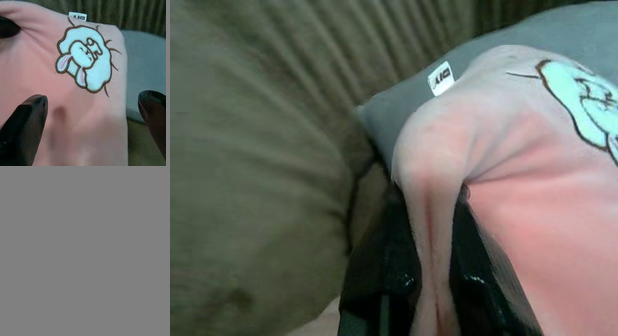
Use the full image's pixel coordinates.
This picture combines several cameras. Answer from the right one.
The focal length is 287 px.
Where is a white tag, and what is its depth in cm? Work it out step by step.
Pixel: (441, 78)
Edges: (430, 87), (451, 71)
Apparent span = sqrt((451 - 430)^2 + (87 - 71)^2) = 26 px
Real span ≈ 3.0 cm
Distance = focal length * real span / apparent span = 287 * 3.0 / 26 = 33.1 cm
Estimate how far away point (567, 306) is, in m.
0.09
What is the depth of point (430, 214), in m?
0.07
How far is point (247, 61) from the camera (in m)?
0.30
